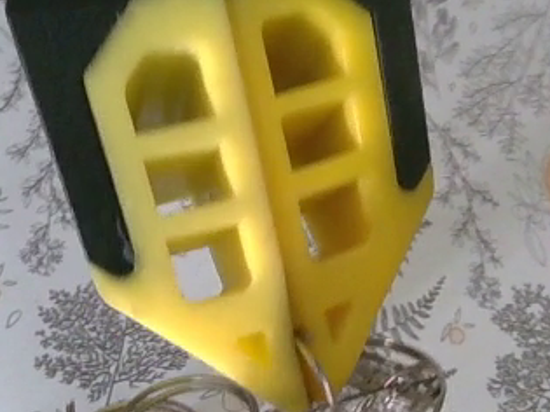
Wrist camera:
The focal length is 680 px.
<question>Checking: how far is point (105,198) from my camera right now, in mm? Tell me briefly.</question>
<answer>Point (105,198) appears at a camera distance of 89 millimeters.</answer>
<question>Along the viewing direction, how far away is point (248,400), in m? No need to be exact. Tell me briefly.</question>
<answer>Measured from the camera, point (248,400) is 0.28 meters away.</answer>
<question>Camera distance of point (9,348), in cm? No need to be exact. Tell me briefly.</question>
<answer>In this image, the depth of point (9,348) is roughly 27 centimeters.</answer>
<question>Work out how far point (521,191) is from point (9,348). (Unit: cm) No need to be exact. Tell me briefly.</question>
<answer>The Euclidean distance from point (521,191) to point (9,348) measures 26 centimeters.</answer>
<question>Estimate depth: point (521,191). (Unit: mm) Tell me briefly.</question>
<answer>Point (521,191) appears at a camera distance of 354 millimeters.</answer>
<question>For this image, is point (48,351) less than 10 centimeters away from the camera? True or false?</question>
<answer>false</answer>
